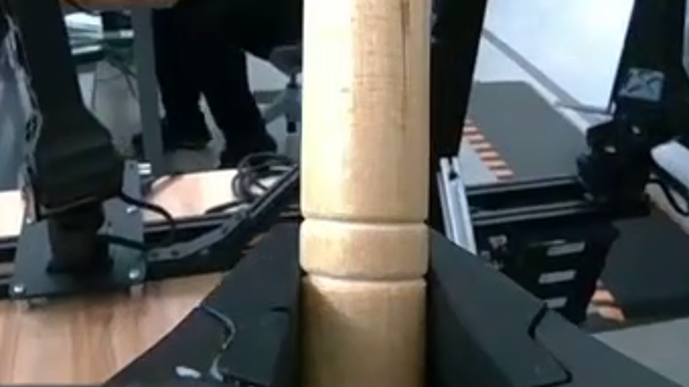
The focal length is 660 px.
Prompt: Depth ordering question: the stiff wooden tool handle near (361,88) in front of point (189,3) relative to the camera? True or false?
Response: true

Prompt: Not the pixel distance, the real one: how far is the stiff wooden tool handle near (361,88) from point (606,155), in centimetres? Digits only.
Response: 75.1

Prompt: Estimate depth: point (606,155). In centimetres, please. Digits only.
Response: 77.9

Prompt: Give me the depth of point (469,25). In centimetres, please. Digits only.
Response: 59.2

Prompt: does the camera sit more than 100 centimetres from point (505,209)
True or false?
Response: false

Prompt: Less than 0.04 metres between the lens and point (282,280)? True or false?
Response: false

